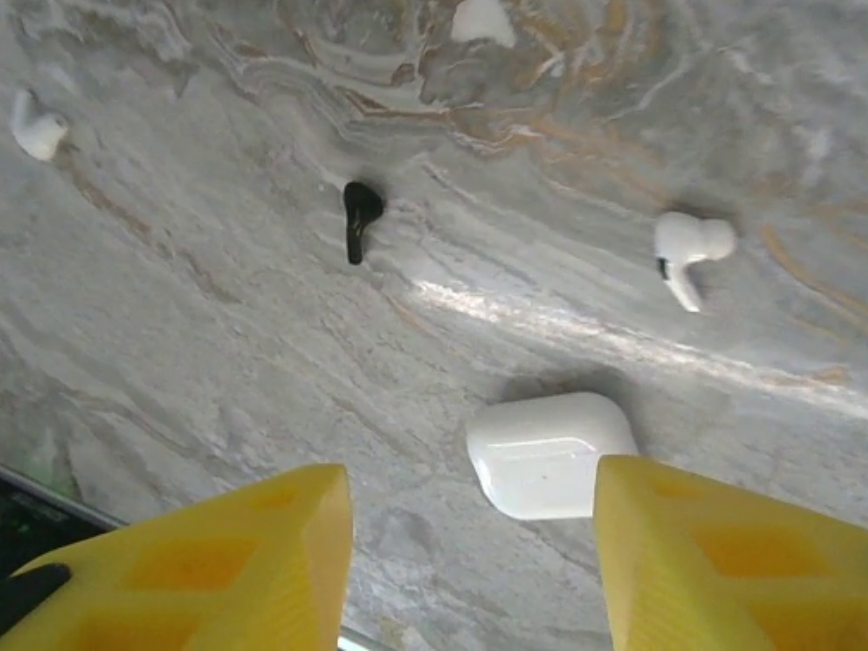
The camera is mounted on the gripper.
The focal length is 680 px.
Given that the white earbud at [40, 130] won't move, must the black earbud at [365, 207] go left or right to reach it?
Left
Would the robot find the white earbud at [40, 130] narrow enough for its fingers, which open to 3 cm? Yes or no?
Yes
